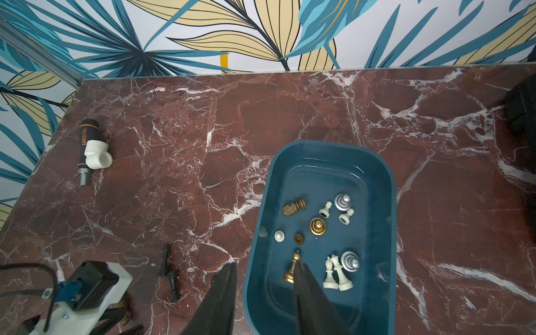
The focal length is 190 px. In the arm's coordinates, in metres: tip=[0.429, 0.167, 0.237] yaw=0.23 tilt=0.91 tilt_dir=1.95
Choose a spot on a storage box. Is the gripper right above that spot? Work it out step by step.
Storage box: at (333, 145)
Spot straight below the gripper: (289, 262)
Gap right in the image: about 0.074 m
Gap up in the image: about 0.145 m
Image right, in the arm's axes = (cos(yaw), sin(yaw)) = (cos(0.23), sin(0.23)) = (0.974, 0.228)
Image up, in the arm's axes = (-sin(yaw), cos(yaw)) = (-0.228, 0.974)
Move = gap right * image right + gap up * image up = 0.074 * (0.974, 0.228) + 0.145 * (-0.228, 0.974) = (0.039, 0.158) m
Goal = tip + move = (0.429, 0.167) + (0.039, 0.158) = (0.468, 0.325) m
Distance to move = sqrt(0.039^2 + 0.158^2) = 0.163 m
Lined up (within 0.02 m)? 0.163 >= 0.02, so no
